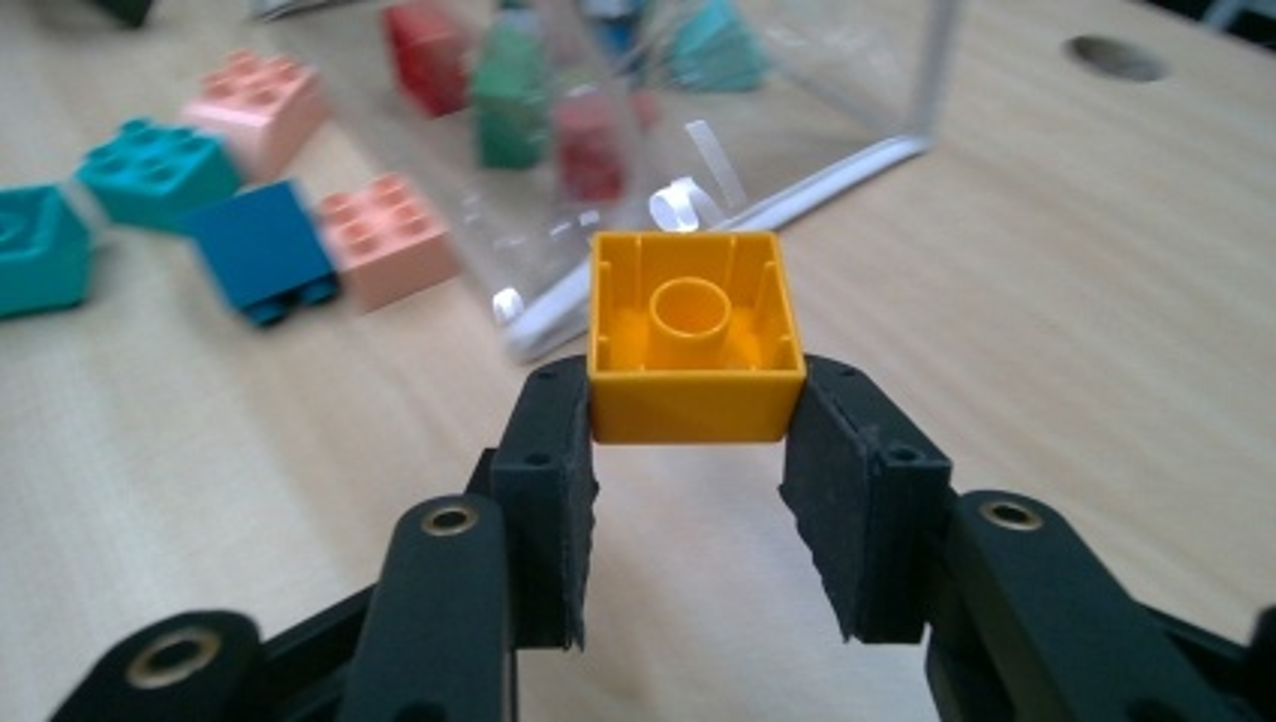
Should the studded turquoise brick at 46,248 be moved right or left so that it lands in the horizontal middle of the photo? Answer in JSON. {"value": "right"}
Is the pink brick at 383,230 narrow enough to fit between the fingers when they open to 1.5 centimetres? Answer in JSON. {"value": false}
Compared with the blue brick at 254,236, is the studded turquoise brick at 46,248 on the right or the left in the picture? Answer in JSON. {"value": "left"}
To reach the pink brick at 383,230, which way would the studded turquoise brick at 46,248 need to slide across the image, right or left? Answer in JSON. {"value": "right"}
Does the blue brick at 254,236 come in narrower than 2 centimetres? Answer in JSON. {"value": false}
